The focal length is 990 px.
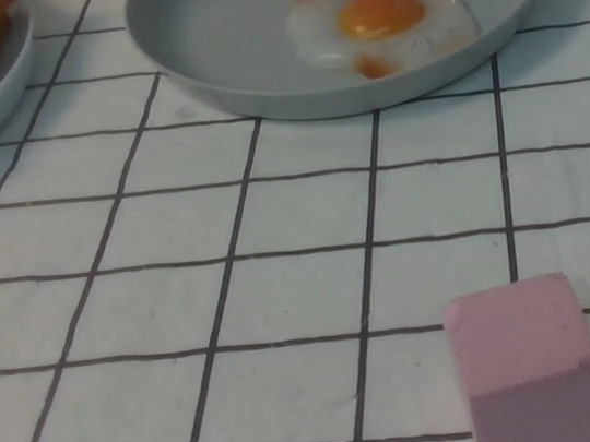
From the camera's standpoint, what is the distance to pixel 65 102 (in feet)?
1.467

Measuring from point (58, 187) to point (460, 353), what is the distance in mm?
209

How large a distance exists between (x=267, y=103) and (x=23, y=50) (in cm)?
12.4

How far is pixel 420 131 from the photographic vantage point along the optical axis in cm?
37.8

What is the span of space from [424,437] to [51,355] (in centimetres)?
12.9

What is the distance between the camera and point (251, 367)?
1.023 feet

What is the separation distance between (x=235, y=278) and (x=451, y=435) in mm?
101

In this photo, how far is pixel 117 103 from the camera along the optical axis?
0.438 m

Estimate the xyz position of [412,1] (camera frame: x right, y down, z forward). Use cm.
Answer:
(5.1, -9.6, 42.9)

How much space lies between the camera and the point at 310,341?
1.031ft

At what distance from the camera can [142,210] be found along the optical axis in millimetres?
381

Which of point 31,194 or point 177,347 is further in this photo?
point 31,194

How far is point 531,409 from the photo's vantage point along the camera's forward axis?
24.4 centimetres

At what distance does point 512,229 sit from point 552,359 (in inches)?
3.73

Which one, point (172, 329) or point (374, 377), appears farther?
point (172, 329)

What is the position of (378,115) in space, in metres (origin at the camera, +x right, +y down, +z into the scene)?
(0.033, -0.042, 0.391)

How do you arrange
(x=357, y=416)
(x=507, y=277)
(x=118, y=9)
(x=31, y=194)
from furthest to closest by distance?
(x=118, y=9)
(x=31, y=194)
(x=507, y=277)
(x=357, y=416)

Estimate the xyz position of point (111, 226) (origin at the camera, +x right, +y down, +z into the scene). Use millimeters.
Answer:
(-65, 2, 378)

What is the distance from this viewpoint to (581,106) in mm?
366

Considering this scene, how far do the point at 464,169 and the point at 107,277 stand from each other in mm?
131

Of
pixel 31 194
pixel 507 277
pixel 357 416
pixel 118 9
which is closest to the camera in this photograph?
pixel 357 416

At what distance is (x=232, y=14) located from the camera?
1.535 feet
